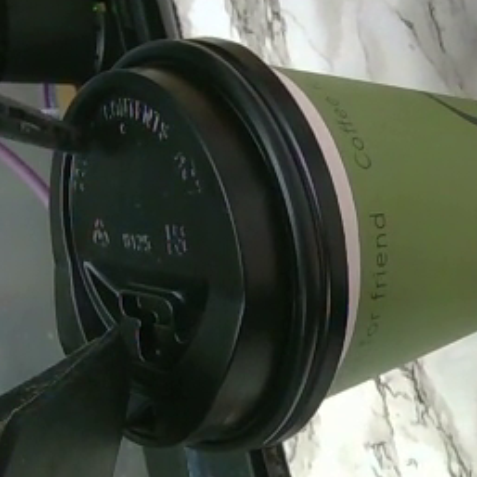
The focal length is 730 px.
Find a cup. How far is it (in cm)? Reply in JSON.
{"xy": [283, 234], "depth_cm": 12.7}
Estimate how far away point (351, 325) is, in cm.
13.5
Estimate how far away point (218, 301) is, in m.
0.128
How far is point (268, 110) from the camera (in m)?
0.130
